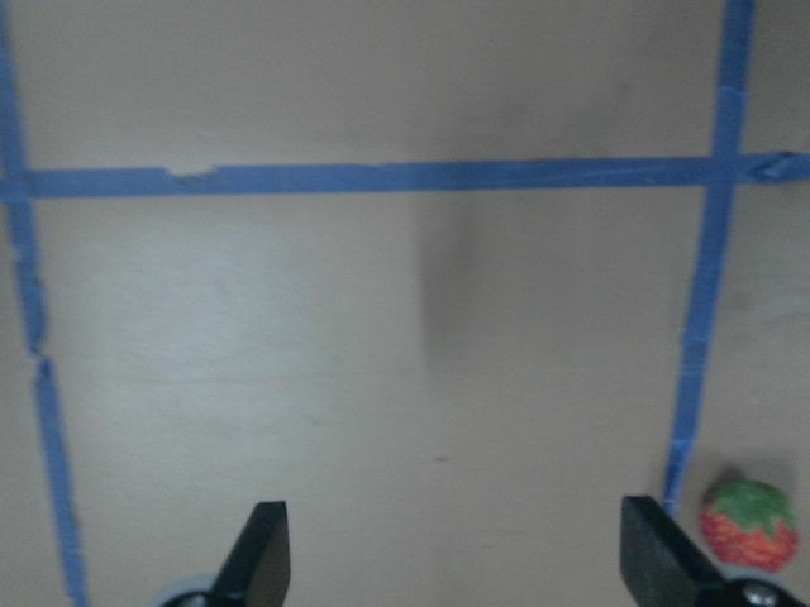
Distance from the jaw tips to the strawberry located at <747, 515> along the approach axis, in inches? about 2.1in
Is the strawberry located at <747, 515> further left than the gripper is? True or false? false
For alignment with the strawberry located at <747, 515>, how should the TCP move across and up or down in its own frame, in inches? 4.4in to the right, 1.0in down
